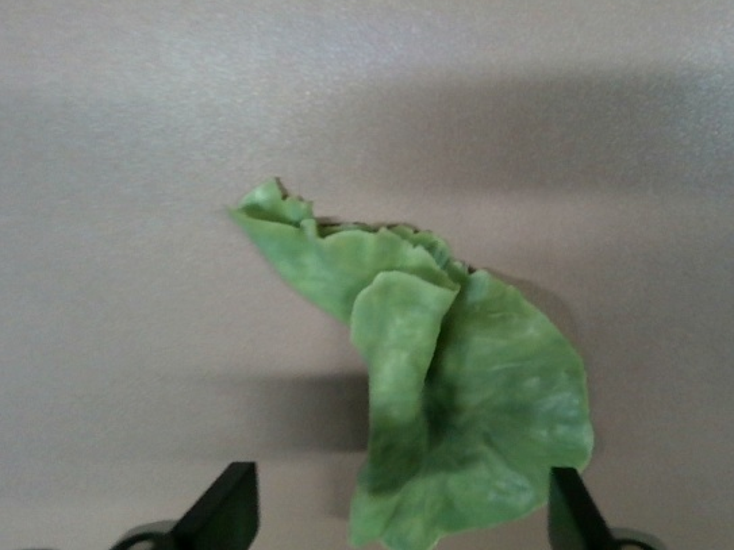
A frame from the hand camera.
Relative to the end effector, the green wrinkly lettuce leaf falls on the right.
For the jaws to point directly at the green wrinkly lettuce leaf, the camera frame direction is up.
